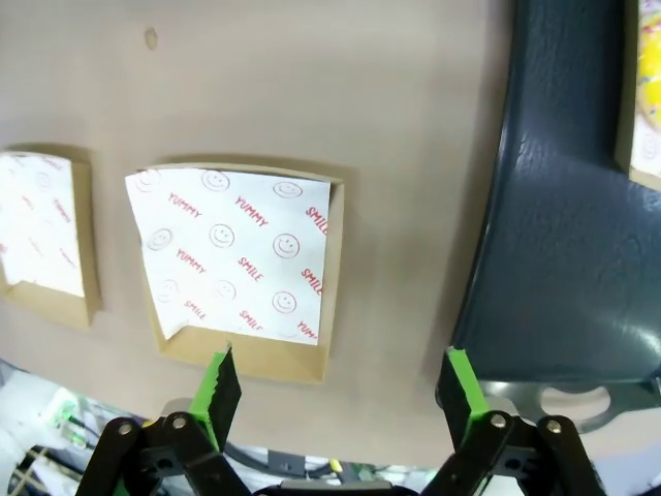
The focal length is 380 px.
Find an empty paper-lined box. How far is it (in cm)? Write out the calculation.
Pixel: (237, 258)
Edge pixels: (143, 264), (337, 278)
Apparent size = sqrt((337 - 143)^2 + (278 - 264)^2) = 195 px
Physical size: about 13.5 cm
Distance from the camera = focal length * physical size / apparent size = 380 * 13.5 / 195 = 26.3 cm
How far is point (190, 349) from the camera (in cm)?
27.4
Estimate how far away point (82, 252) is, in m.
0.246
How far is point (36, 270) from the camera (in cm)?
28.4
